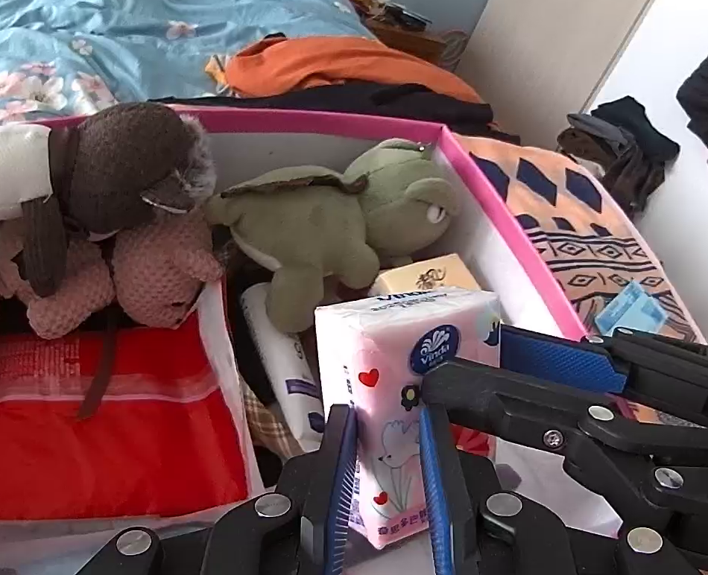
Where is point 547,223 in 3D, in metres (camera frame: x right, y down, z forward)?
(0.197, -0.067, 0.441)

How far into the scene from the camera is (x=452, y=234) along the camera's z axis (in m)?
0.267

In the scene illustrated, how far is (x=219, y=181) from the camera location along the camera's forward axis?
0.773 ft

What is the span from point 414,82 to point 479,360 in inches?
26.15

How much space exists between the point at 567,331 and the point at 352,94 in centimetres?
53.0

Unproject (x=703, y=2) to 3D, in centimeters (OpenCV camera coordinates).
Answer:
(117.8, -101.9, 101.4)

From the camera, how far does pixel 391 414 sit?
4.76 inches

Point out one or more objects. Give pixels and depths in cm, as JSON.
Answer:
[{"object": "red folded packet", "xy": [92, 431], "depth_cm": 17.4}, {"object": "green plush turtle", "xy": [329, 238], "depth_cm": 21.2}]

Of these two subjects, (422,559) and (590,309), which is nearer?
(422,559)

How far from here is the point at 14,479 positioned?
5.63 inches

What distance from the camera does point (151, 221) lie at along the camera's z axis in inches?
7.45

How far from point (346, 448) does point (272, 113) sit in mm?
181

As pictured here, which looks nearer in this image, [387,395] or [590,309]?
[387,395]

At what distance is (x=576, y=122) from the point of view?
1378mm

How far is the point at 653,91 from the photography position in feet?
4.270

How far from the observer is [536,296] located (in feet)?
0.702

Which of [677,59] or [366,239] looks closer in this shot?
[366,239]

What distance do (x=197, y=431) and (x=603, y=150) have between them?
5.017ft
